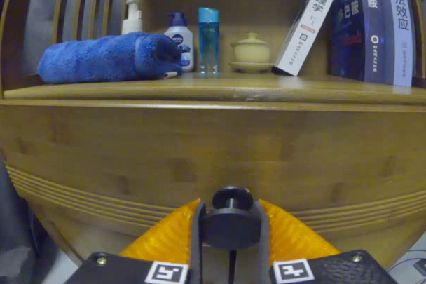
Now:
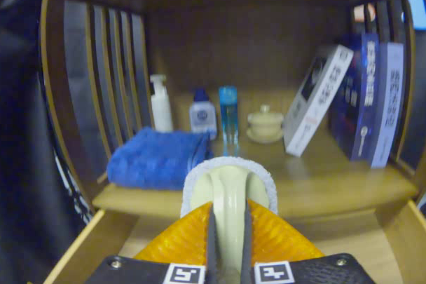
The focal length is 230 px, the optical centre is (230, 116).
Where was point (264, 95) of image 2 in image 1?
[252, 29]
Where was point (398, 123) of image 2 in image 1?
[412, 31]
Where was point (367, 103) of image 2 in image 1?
[371, 6]
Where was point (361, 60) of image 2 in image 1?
out of view
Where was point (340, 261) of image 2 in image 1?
on the gripper
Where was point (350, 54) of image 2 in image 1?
out of view
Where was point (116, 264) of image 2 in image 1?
on the gripper
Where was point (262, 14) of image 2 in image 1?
out of view
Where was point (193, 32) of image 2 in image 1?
out of view
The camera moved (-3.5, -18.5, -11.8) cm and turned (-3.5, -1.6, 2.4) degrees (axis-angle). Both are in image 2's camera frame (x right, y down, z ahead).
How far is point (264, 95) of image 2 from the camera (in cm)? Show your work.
Same point in image 1: (252, 29)
Lens distortion: too large to triangulate
Estimated depth: about 58.5 cm
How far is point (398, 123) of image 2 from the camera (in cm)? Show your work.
Same point in image 1: (412, 31)
Lens distortion: too large to triangulate
Estimated depth: about 33.8 cm
